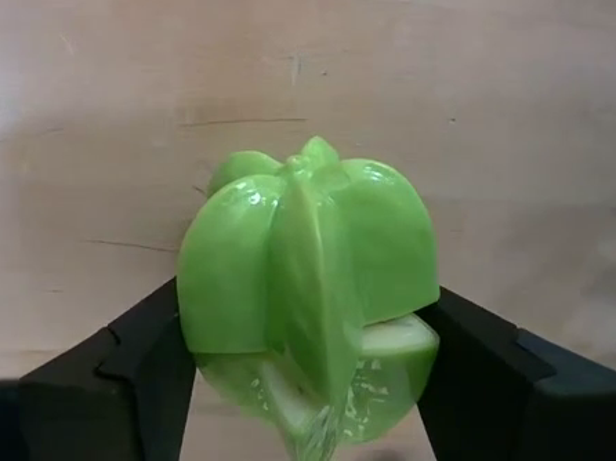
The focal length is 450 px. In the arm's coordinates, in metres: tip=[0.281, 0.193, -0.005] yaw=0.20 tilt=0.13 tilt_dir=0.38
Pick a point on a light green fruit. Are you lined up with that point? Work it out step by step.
Light green fruit: pixel (307, 296)
Going straight down, the gripper lands at: (306, 295)
Gap right in the image ≈ -0.007 m
Gap up in the image ≈ 0.017 m
Image right, in the arm's axes = (cos(yaw), sin(yaw)) = (cos(0.20), sin(0.20)) = (0.980, 0.199)
Image up, in the arm's axes = (-sin(yaw), cos(yaw)) = (-0.199, 0.980)
Move = gap right × image right + gap up × image up = -0.007 × (0.980, 0.199) + 0.017 × (-0.199, 0.980) = (-0.010, 0.015) m
New position = tip + move = (0.281, 0.193) + (-0.010, 0.015) = (0.271, 0.208) m
Distance to move = √((-0.010)² + 0.015²) = 0.018 m
Lined up (within 0.02 m)? 0.018 < 0.02, so yes
